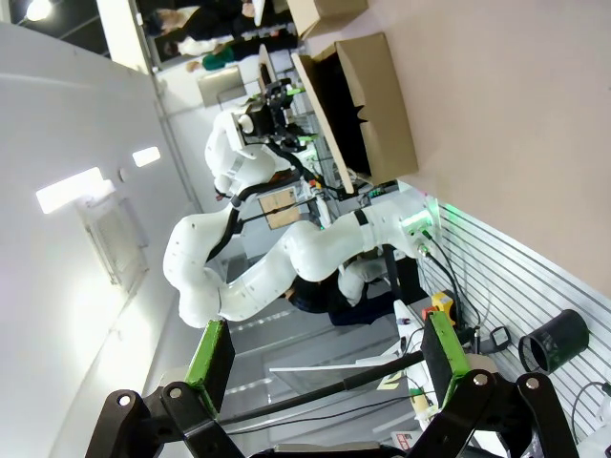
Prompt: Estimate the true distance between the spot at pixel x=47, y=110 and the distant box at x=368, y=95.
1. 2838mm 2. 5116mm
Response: 1. 2838mm

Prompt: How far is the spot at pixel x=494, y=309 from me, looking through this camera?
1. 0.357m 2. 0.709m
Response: 2. 0.709m

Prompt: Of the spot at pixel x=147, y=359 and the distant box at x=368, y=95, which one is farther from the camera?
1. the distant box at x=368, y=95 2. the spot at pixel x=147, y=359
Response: 2. the spot at pixel x=147, y=359

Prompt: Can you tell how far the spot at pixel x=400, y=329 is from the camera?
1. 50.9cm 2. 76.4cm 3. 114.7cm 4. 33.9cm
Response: 3. 114.7cm

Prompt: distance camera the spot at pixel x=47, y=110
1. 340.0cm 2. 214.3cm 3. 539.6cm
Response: 2. 214.3cm

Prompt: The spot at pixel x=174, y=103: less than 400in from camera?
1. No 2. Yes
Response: 2. Yes

